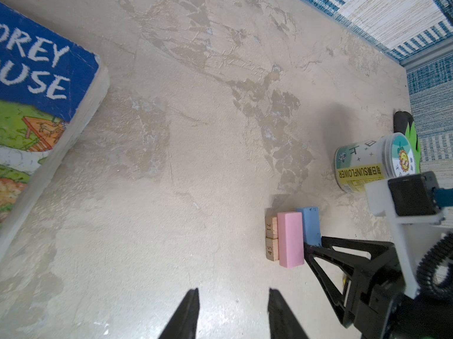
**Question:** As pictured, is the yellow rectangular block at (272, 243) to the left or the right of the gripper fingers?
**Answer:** right

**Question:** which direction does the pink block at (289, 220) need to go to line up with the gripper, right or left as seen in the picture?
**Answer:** left

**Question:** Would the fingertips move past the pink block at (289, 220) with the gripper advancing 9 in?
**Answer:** yep

